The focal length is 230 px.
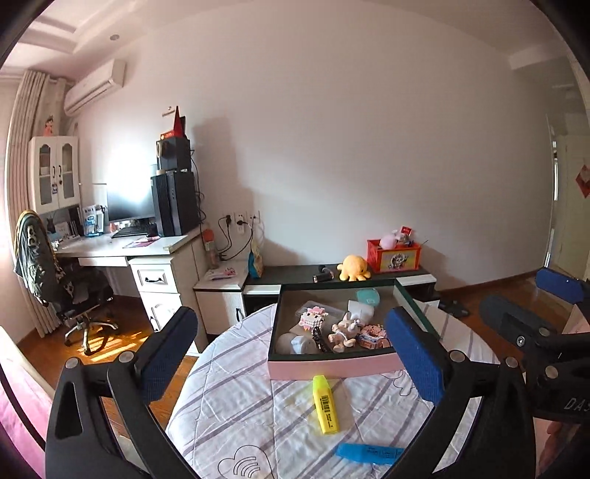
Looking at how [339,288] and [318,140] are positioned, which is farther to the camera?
[318,140]

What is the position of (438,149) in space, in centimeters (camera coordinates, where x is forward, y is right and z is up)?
(133.7, 112.5, 70.5)

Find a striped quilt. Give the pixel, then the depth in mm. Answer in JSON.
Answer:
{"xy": [236, 383], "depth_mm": 301}

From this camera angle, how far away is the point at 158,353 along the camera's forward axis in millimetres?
68

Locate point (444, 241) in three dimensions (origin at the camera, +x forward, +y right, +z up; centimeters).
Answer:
(151.3, 123.1, 1.1)

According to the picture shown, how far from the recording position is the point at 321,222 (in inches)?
59.14

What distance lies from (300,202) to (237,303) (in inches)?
29.58

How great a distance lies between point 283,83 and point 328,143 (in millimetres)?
533

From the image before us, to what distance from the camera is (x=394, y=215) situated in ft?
4.842

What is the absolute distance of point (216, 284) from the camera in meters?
1.254

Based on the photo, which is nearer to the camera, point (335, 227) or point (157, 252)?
point (157, 252)

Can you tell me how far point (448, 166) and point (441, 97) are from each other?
0.588 m

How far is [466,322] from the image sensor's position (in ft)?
4.106

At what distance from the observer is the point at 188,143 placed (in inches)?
49.85

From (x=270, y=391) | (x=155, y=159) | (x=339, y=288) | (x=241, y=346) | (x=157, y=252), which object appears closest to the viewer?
(x=270, y=391)

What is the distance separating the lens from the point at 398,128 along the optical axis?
1321 mm

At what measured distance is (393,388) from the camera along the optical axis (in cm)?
26.9

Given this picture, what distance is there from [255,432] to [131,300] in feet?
7.205
